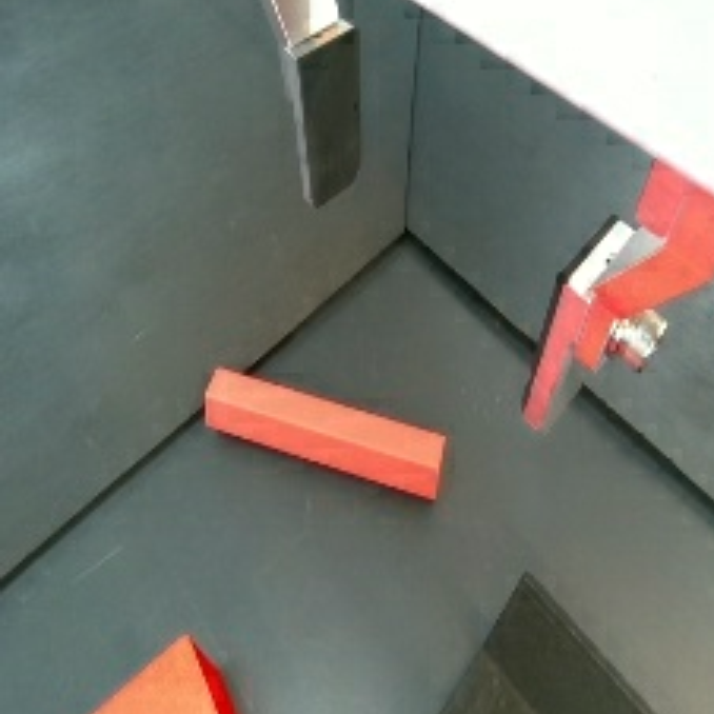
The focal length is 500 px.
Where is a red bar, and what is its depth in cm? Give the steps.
Pixel: (282, 418)
Endpoints: (206, 394), (441, 469)
Span in the image = √((441 − 206)² + (469 − 394)²) = 247 px
True span ≈ 14.9 cm
Distance = focal length × true span ÷ span in the image = 500 × 14.9 ÷ 247 = 30.2 cm
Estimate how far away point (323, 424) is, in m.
0.298
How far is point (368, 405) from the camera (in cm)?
33.9
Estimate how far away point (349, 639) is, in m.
0.269
